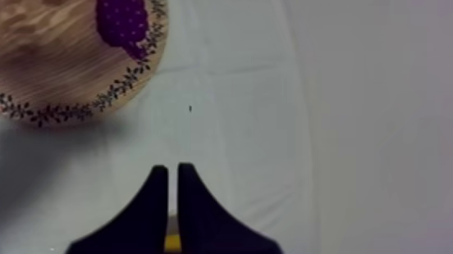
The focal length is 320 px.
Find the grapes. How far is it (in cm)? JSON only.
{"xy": [124, 15], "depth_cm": 36.9}
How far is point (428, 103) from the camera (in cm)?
39.6
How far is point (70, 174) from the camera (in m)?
0.37
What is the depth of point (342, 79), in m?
0.52
